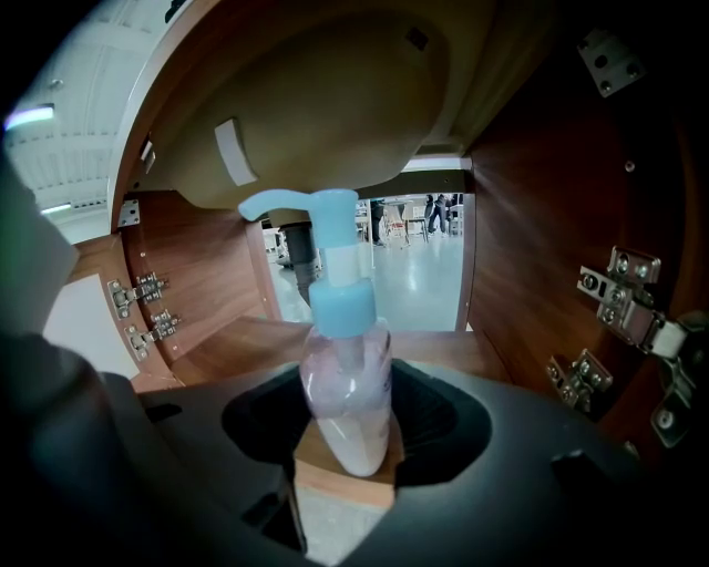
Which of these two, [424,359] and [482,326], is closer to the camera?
[424,359]

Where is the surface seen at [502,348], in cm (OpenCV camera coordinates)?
(20.8, 9.2, 17.9)

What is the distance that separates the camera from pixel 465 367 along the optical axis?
18.9 centimetres

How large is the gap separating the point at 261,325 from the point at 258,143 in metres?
0.357

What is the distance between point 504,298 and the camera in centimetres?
18.3

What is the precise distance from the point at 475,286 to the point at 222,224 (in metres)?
0.580

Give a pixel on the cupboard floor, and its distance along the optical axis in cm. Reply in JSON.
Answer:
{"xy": [260, 338], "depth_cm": 30.6}

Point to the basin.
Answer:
(321,99)

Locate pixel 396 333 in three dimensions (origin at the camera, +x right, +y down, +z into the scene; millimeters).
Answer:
(75, 91, 282)

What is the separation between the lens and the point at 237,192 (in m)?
0.151

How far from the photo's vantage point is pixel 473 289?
0.968ft

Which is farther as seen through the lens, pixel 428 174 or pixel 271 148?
pixel 428 174

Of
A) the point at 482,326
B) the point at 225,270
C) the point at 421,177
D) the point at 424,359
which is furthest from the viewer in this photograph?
the point at 225,270

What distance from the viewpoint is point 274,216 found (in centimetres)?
18.9

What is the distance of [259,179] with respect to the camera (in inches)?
5.29

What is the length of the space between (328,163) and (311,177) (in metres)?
0.025

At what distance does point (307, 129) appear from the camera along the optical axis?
9.9cm

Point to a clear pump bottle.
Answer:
[347,405]

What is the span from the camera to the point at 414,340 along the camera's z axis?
0.847ft

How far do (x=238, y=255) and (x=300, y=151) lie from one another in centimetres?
38.3
